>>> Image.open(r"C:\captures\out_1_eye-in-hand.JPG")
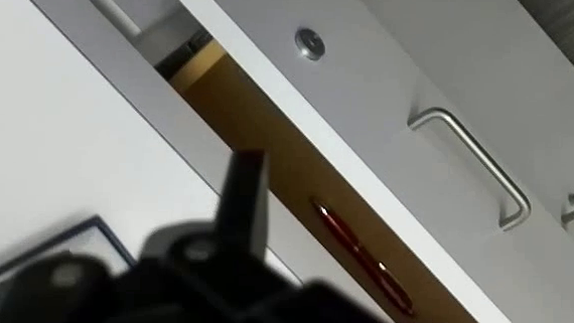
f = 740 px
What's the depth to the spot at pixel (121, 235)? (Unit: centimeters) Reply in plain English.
That's 50 cm.
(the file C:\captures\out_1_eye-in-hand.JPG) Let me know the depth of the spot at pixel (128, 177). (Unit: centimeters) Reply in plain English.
About 47 cm from the camera.
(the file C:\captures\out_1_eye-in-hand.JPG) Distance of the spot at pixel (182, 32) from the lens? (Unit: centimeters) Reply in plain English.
It's about 51 cm away.
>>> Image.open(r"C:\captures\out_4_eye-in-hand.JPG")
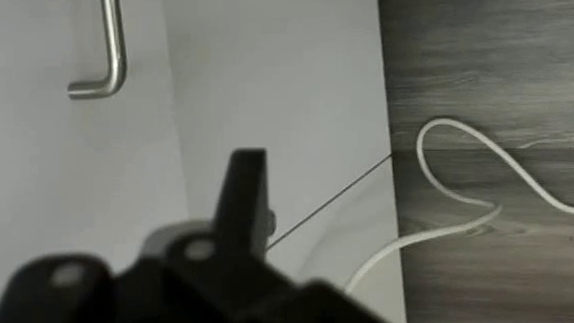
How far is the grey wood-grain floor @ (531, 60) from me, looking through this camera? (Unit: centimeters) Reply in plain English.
91 cm from the camera.
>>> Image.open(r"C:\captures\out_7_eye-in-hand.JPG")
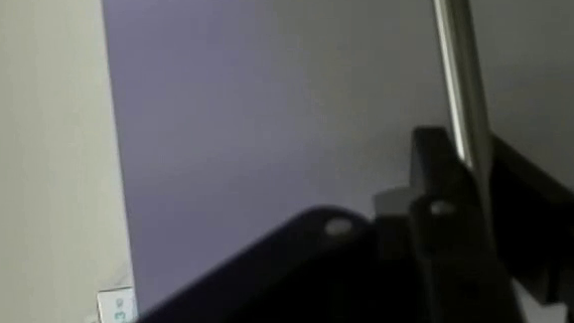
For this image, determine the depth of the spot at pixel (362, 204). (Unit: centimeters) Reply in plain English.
I'd estimate 18 cm.
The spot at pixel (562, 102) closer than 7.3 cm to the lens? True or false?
false
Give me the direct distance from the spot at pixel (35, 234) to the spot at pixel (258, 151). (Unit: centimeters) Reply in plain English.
Approximately 91 cm.
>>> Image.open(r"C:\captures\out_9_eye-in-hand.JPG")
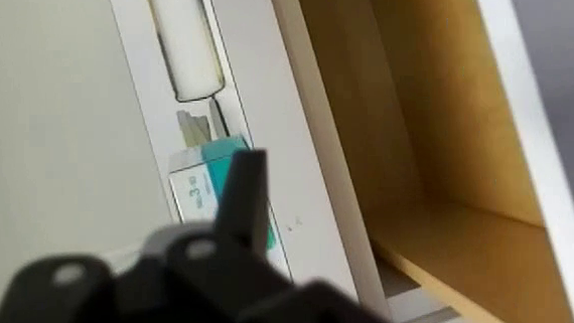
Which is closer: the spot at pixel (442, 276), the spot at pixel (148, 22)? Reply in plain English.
Looks like the spot at pixel (442, 276).
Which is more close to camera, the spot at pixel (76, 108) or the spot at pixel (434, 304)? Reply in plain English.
It looks like the spot at pixel (434, 304) is nearer.
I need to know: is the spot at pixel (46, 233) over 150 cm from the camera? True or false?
false
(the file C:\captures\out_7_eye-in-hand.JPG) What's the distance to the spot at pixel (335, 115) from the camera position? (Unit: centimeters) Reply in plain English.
18 cm.
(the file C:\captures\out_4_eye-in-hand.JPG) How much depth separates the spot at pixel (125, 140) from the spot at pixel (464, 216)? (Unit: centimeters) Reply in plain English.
I'd say 62 cm.
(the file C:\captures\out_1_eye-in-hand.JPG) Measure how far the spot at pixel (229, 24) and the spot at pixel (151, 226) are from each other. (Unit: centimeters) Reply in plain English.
Around 14 cm.
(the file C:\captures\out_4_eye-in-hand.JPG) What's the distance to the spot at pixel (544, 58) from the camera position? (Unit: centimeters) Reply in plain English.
Somewhere near 91 cm.
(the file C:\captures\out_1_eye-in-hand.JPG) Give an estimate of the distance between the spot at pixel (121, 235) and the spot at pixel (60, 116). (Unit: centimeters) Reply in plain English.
Estimated: 9 cm.
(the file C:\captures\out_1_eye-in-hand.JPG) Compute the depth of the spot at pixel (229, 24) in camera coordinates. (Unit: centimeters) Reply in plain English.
That's 45 cm.
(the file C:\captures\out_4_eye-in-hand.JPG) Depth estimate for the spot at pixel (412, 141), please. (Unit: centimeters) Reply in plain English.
100 cm.
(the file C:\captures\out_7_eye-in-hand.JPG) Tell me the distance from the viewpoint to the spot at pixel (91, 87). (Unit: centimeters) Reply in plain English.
I'd estimate 101 cm.
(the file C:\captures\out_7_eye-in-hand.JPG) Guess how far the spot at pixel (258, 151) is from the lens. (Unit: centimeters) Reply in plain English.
18 cm.
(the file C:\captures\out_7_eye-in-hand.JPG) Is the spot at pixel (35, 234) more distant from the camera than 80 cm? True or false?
true
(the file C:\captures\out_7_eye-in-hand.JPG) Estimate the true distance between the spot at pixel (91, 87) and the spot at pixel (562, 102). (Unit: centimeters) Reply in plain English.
It's about 90 cm.
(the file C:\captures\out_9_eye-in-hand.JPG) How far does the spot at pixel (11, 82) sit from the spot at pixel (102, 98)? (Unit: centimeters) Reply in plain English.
12 cm
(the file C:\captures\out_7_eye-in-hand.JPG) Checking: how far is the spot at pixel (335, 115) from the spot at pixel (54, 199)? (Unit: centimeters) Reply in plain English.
About 90 cm apart.
